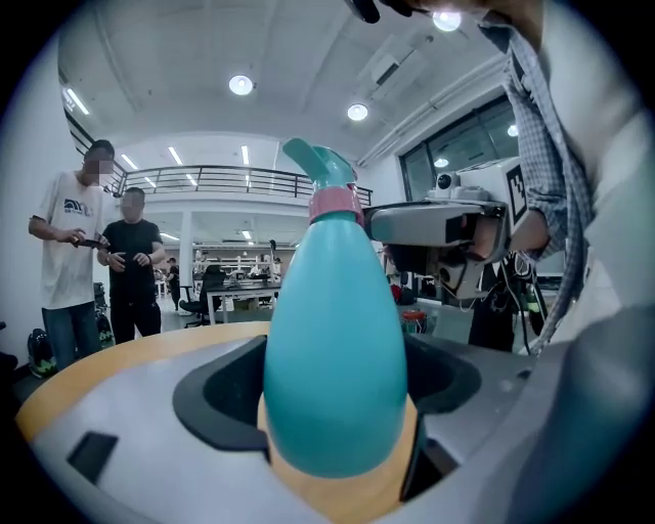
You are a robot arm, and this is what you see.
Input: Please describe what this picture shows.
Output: A wide-angle view shows a teal spray bottle with a pink collar between dark gripper jaws above a wooden surface, with two people standing to the left and a person's arm in a checked sleeve to the right, in a large white room with a railed upper level.
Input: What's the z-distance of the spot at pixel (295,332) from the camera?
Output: It's roughly 6.1 cm from the lens.
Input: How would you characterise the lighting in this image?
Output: The room is brightly lit by ceiling lights, while the corners of the image are dark.
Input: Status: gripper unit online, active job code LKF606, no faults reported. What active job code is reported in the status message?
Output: The active job code is LKF606.
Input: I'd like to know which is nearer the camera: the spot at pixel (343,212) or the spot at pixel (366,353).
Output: The spot at pixel (366,353) is in front.
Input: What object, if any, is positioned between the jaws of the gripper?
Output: A teal spray bottle
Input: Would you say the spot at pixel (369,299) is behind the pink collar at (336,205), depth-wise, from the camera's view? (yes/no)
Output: no
